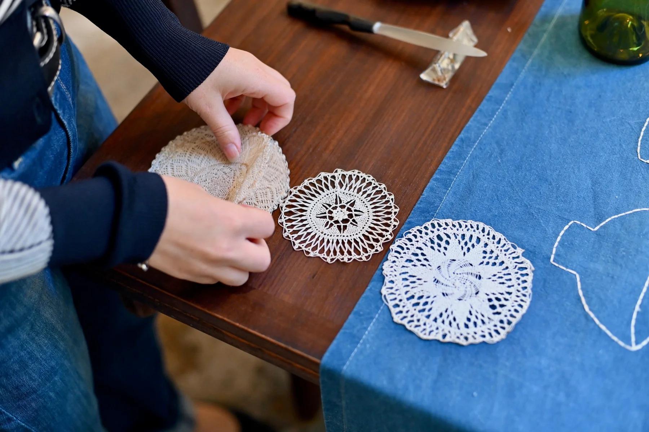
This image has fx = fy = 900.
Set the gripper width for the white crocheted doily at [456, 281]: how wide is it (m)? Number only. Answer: 0.132
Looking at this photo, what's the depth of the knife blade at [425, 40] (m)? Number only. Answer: 0.972
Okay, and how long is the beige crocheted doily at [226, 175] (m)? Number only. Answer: 0.132
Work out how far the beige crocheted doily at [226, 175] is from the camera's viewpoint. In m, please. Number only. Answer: 0.905
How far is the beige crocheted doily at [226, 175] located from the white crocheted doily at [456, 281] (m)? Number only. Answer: 0.260
